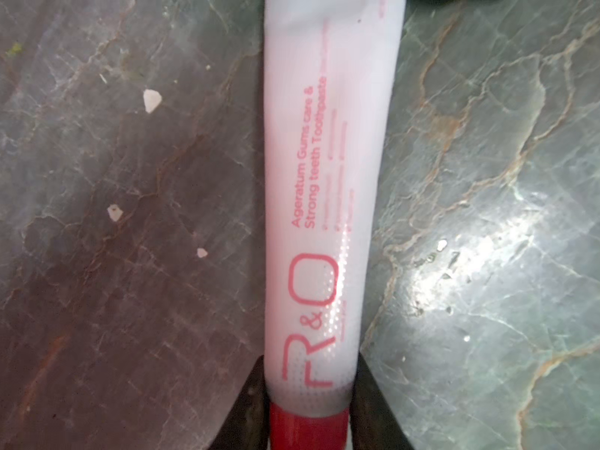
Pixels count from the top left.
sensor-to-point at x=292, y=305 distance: 7.4 centimeters.
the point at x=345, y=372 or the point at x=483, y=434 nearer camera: The point at x=345, y=372.
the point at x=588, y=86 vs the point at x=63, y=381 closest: The point at x=588, y=86.
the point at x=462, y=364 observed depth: 9.4 centimeters.
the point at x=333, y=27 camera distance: 7.8 centimeters.
